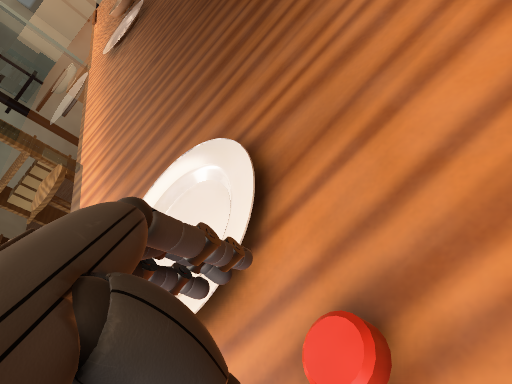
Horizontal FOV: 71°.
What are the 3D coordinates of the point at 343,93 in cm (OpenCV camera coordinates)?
(7.8, -8.8, 32.1)

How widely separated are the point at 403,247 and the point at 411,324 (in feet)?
0.145

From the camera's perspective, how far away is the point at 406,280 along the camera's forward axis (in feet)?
0.664

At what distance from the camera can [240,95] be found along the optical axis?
459mm

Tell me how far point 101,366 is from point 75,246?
0.026 m

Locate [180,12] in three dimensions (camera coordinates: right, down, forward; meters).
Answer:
(-0.195, -0.464, 0.933)

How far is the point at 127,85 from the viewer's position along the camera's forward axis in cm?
93.4

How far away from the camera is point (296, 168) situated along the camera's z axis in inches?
12.37

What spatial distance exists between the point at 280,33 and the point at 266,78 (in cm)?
8.0

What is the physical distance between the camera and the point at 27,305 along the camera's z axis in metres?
0.062

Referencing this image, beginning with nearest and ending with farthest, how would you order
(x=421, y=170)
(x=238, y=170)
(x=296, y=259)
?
1. (x=421, y=170)
2. (x=296, y=259)
3. (x=238, y=170)

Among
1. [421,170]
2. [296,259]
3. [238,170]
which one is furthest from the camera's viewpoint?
[238,170]

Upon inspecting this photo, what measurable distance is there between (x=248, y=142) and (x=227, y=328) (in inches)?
7.67

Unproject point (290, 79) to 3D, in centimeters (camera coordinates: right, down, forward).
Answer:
(3.8, -12.3, 39.5)

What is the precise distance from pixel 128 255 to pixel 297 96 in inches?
12.10

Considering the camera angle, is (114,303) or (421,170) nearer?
(114,303)

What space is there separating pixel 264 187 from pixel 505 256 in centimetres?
19.6

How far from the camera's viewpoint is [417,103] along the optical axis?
25.9 centimetres

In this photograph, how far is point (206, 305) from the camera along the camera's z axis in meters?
0.306

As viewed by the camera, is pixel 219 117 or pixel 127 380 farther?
pixel 219 117

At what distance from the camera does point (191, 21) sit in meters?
0.811

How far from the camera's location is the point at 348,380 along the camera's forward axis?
17.5 centimetres
